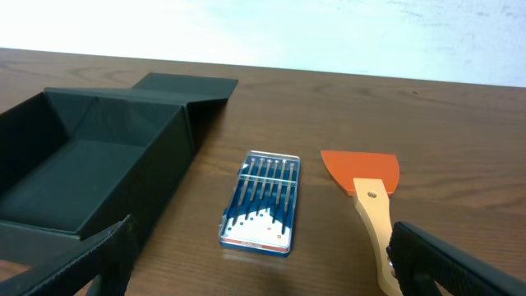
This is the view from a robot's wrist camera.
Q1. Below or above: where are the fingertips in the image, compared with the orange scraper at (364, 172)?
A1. below

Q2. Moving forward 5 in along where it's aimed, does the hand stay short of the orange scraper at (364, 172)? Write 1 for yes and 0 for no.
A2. 1

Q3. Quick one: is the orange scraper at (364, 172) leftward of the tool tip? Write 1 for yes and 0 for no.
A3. 0

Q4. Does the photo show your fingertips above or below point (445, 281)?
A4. above

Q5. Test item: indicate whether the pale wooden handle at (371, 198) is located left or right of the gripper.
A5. right

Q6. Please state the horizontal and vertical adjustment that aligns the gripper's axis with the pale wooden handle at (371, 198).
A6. 4.8 in right / 4.0 in down

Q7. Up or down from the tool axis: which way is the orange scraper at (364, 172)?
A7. down

